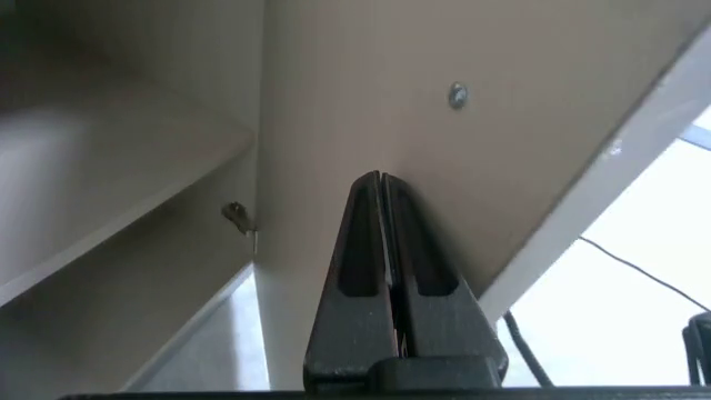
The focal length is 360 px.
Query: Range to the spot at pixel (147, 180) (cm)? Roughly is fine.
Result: I'd say 38 centimetres.
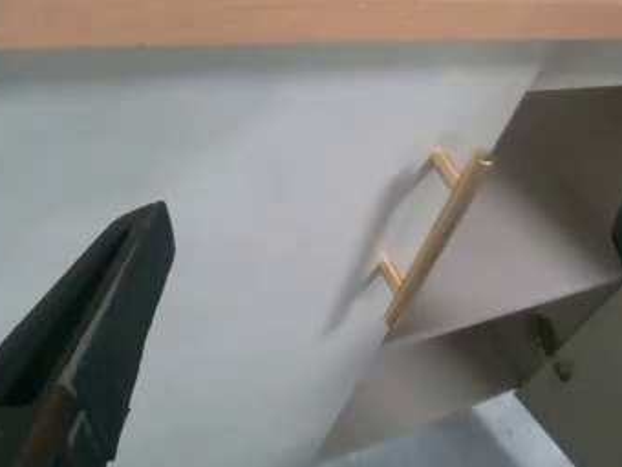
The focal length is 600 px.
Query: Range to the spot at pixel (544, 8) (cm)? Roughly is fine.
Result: I'd say 21 centimetres.
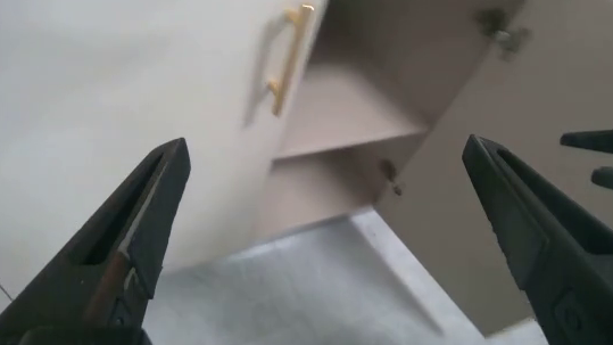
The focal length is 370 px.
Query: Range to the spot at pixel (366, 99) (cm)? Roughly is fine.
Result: I'd say 78 centimetres.
